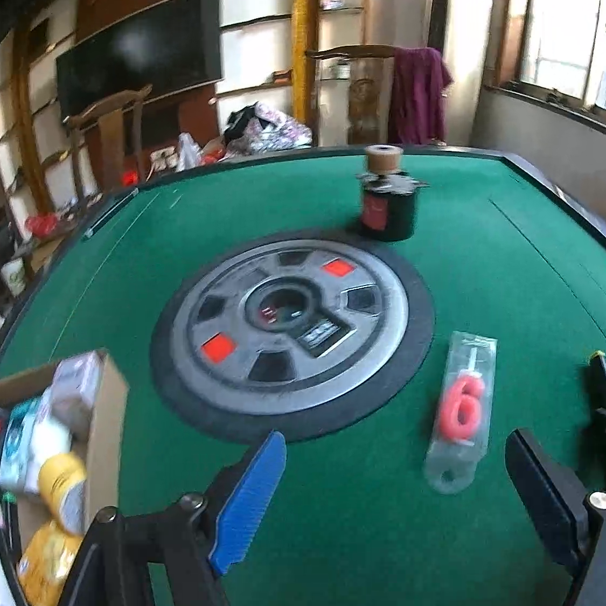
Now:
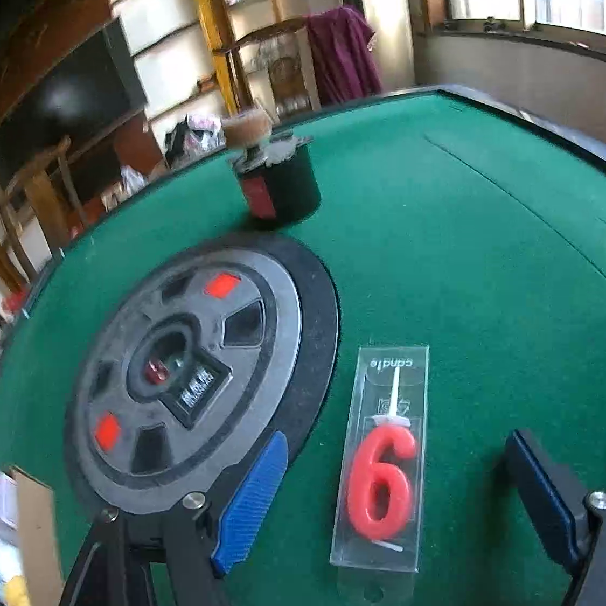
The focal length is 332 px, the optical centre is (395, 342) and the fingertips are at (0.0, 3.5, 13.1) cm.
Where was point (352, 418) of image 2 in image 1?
[449, 368]
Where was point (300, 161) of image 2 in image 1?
[412, 196]
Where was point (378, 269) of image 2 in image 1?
[458, 290]
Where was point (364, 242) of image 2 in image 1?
[446, 269]
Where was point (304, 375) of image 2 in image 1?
[410, 341]
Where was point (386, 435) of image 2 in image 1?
[469, 380]
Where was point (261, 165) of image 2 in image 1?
[388, 191]
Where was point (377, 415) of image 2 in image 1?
[465, 370]
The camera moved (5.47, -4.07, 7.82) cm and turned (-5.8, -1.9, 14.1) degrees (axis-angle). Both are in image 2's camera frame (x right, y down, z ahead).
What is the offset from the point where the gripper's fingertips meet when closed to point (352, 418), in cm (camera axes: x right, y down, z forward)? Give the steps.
Match in image 1: (449, 368)
Lens distortion: small
Without the rotation = (449, 368) rotated by (5.8, 1.9, -14.1) degrees = (461, 319)
Parallax in x = 461 - 352 = 109 px
Pixels from centre = 461 - 395 = 66 px
Depth = (focal length * move right - pixels from centre * move ahead) / parallax = (332 * 5.47 - 66 * 7.82) / 109 = (1816.04 - 516.12) / 109 = 1299.92 / 109 = 11.9 cm
Right of the camera = (x - centre x) * depth / focal length = (352 - 395) * 11.9 / 332 = -1.5 cm
Down from the camera = (y - centre y) * depth / focal length = (418 - 342) * 11.9 / 332 = 2.7 cm
From the fingertips = (right, down, depth) - fingertips = (-1.5, 2.7, 11.9) - (0.0, 3.5, 13.1) = (-1.5, -0.8, -1.2) cm
Would closing now pinch that exact spot? yes
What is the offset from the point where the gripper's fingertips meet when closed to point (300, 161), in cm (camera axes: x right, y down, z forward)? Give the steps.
Match in image 1: (412, 196)
Lens distortion: too large to triangulate
Estimated depth ≈ 19.9 cm
Right of the camera ≈ -6.6 cm
Down from the camera ≈ -12.5 cm
From the fingertips = (right, down, depth) - fingertips = (-6.6, -12.5, 19.9) - (0.0, 3.5, 13.1) = (-6.6, -16.0, 6.8) cm
Would closing now pinch that exact spot? no
